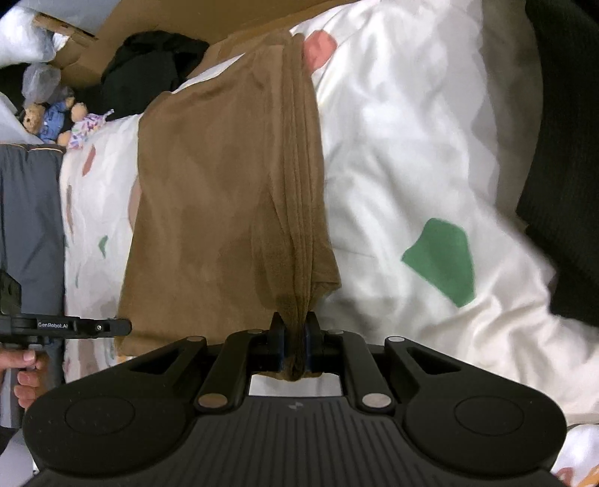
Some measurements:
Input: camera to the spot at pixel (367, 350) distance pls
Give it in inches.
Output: Roughly 3.3 in
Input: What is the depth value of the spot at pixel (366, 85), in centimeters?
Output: Roughly 19.1 cm
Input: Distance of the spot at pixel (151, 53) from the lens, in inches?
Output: Roughly 15.4 in
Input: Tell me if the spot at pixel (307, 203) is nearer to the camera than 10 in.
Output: Yep
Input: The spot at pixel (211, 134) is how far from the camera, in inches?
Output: Roughly 9.3 in
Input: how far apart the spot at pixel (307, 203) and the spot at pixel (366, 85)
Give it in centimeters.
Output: Roughly 12.0 cm
